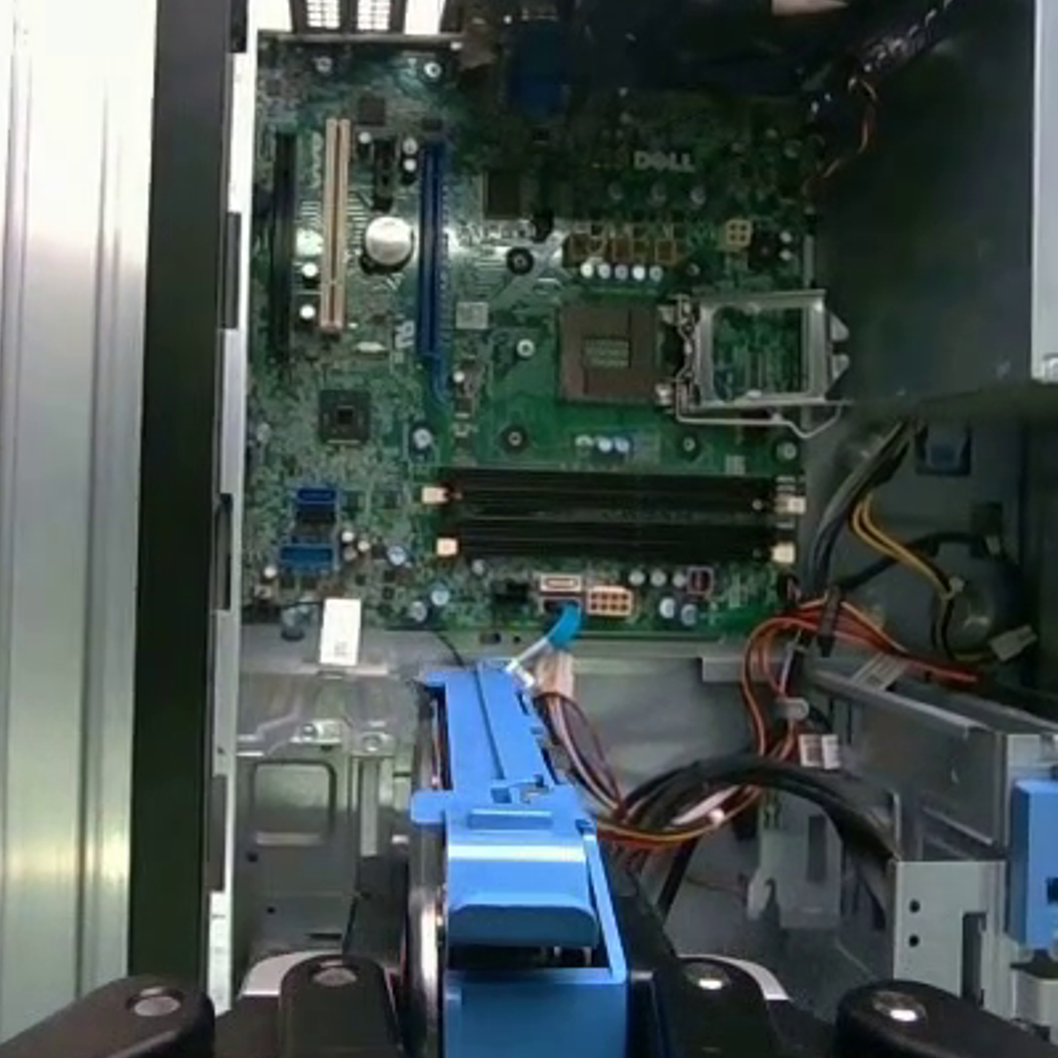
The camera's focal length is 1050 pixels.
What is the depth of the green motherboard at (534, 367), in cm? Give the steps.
True size: about 22.4 cm
Endpoints: (522, 630), (547, 106)
Size in the image = sqrt((547 - 522)^2 + (630 - 106)^2) = 525 px
Distance from the camera = focal length * true size / size in the image = 1050 * 22.4 / 525 = 44.8 cm
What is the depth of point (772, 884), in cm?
40.6
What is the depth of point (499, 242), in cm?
44.4
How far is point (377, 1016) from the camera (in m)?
0.101
